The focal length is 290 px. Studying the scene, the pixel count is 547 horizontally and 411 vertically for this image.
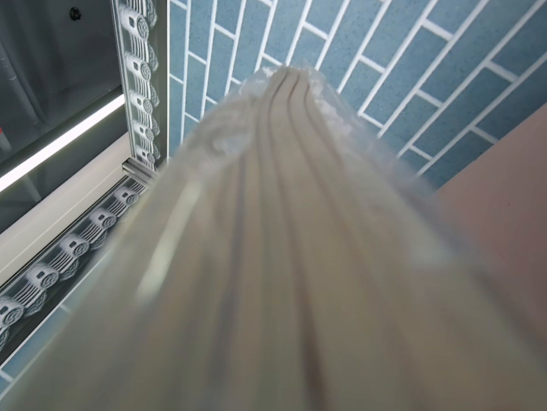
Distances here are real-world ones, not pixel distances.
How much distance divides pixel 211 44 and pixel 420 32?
290 millimetres

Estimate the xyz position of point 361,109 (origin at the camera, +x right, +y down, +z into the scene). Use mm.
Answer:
(126, -128, 421)

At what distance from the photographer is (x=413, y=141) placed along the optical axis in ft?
1.382

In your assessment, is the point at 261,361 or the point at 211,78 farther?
the point at 211,78

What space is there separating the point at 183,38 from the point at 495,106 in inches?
17.34

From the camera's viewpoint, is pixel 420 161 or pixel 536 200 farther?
pixel 420 161

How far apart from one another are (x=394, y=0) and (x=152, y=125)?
516mm

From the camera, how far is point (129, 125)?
2.237 ft

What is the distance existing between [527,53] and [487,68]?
33 millimetres

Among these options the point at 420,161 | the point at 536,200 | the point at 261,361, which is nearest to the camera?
the point at 261,361

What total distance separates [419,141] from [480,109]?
7.6cm

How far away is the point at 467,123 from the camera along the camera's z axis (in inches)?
14.80

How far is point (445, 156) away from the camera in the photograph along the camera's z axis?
41.5 cm

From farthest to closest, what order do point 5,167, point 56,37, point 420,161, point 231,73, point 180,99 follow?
point 56,37, point 5,167, point 180,99, point 231,73, point 420,161

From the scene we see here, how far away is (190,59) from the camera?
48.3 cm

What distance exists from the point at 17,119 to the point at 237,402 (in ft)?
8.179

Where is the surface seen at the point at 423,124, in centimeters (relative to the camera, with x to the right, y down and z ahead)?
(20.1, -10.1, 39.9)

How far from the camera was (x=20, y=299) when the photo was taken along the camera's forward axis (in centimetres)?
56.1

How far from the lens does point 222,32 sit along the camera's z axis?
429 millimetres

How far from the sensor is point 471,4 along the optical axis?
29.9cm

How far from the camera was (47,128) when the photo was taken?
76.57 inches

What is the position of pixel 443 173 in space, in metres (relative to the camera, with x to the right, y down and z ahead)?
(0.247, -0.043, 0.434)
